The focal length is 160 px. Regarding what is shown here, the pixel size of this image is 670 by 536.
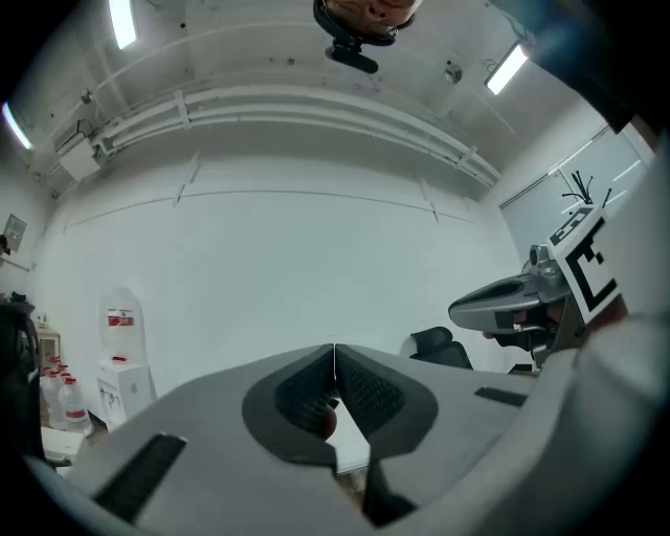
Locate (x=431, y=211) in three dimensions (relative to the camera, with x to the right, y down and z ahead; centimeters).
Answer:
(110.6, -61.6, 155.4)

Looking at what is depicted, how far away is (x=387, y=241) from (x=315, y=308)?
798mm

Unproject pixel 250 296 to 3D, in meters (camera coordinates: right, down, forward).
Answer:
(-0.514, 0.188, 0.912)

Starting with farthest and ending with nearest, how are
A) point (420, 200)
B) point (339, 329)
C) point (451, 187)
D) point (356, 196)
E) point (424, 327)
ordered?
1. point (451, 187)
2. point (420, 200)
3. point (356, 196)
4. point (424, 327)
5. point (339, 329)

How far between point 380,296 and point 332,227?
0.631 meters

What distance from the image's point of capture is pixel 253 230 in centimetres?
105.4

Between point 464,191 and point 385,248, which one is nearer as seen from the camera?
point 385,248

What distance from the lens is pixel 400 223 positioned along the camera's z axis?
1372mm

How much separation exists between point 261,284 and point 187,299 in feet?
1.710

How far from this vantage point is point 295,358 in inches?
3.35

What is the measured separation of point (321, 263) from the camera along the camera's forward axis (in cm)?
108.5

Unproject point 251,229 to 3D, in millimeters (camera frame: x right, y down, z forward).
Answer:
(-588, -268, 1053)

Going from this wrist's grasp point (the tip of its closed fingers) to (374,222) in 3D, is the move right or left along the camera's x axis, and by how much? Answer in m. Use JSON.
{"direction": "right", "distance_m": 0.344}

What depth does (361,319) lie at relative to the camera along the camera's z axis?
1010 mm

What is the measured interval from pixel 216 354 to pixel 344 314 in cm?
84.7

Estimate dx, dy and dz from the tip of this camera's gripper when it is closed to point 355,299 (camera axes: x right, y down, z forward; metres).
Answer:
(0.142, 0.172, 0.937)

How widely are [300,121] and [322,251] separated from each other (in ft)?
4.402

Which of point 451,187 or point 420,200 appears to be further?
point 451,187

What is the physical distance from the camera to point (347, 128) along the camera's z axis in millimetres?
1272

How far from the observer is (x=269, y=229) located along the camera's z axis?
1.083m

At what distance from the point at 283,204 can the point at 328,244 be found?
19.28 inches

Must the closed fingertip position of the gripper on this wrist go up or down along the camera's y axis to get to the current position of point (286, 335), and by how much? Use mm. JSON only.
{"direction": "down", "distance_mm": 361}

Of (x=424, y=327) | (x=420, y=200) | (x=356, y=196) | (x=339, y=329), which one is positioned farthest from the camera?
(x=420, y=200)

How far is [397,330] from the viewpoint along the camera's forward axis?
3.393 feet

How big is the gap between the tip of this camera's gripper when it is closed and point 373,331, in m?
1.003

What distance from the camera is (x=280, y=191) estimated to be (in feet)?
3.979

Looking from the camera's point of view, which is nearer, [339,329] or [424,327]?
[339,329]
